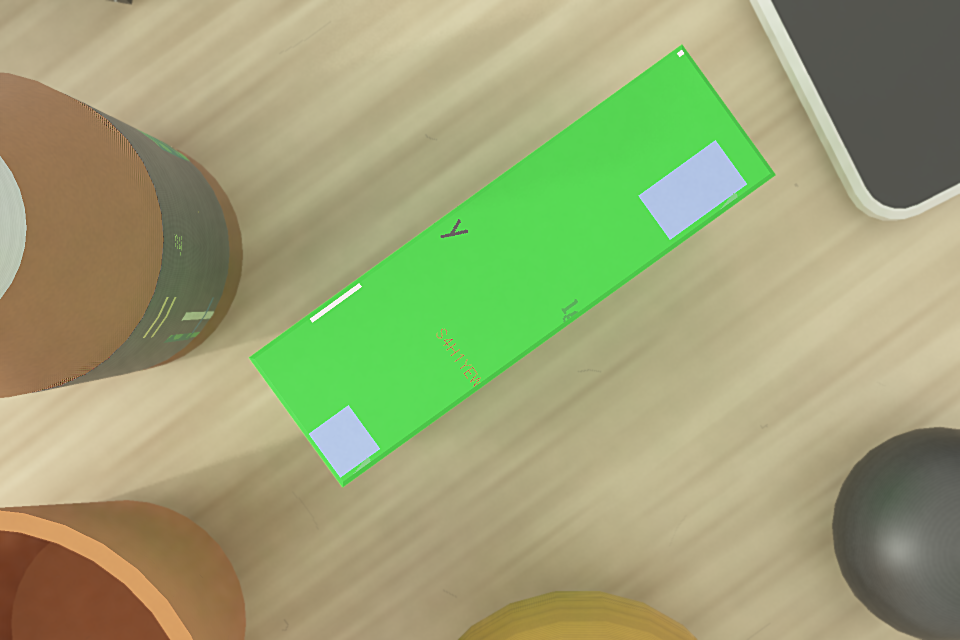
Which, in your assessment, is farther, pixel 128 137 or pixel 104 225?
pixel 128 137

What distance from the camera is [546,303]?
0.20m

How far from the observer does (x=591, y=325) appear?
0.902 ft

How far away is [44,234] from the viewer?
17.8 centimetres

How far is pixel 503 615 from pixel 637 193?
0.09m

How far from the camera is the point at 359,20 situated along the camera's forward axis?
0.27 meters

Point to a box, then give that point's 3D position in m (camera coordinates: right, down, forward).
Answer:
(512, 265), at (0.005, -0.009, 0.204)

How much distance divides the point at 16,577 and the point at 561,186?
149mm

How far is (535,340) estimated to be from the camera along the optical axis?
20.4 cm

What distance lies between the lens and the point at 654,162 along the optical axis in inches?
8.01

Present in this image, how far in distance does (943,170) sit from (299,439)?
0.15 metres

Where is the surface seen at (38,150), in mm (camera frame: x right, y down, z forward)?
(-63, -24, 182)

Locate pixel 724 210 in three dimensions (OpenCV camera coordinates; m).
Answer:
(0.039, -0.018, 0.204)

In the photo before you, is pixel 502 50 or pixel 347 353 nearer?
pixel 347 353

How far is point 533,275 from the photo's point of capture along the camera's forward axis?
0.669 ft

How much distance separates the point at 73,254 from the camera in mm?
183

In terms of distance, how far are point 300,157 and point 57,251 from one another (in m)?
0.10

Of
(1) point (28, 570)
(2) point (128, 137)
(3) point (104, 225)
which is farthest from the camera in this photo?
(1) point (28, 570)
